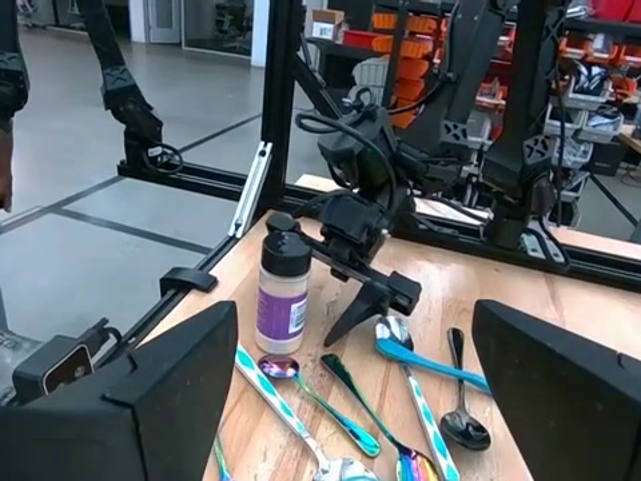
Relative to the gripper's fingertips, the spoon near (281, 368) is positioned 1.5 inches to the left, 7.4 inches down and 9.0 inches forward.
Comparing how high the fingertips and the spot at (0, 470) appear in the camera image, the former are higher.
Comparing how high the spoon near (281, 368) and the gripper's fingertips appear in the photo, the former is lower.
